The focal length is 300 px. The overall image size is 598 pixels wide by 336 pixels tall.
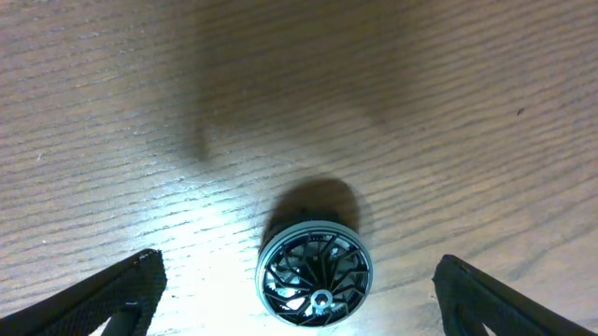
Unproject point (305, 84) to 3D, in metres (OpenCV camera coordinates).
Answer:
(0.004, -0.036, 0.134)

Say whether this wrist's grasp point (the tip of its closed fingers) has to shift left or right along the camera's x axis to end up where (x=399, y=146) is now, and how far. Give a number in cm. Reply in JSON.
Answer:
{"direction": "right", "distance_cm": 4.9}

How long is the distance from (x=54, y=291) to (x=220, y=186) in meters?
0.098

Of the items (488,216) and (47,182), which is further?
(488,216)

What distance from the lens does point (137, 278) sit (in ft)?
0.270

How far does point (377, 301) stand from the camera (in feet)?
0.535

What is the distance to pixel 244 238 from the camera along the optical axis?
14.8 centimetres

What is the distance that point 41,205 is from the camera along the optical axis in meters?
0.136

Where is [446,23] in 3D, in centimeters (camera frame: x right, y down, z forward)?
(6.6, -6.3, 13.3)

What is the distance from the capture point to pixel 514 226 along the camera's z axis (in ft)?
0.522

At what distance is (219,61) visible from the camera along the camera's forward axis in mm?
129

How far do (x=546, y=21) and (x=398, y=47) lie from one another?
0.069m

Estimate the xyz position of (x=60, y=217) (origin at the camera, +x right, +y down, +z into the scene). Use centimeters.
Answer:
(-10.9, 2.3, 13.8)

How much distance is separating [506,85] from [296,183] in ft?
0.358

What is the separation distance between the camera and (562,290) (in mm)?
172

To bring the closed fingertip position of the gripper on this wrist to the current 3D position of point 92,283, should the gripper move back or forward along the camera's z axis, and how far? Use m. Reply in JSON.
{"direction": "back", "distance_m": 0.025}

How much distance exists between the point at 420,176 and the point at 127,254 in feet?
0.481

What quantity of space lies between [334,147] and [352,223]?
1.58 inches

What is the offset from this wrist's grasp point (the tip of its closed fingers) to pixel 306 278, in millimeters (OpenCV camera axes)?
(4, 14, 36)

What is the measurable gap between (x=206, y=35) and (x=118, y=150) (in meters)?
0.063

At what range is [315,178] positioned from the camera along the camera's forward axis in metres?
0.144

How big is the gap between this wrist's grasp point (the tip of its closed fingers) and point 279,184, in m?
0.056

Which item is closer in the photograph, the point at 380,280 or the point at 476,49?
the point at 476,49

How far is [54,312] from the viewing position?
0.058m
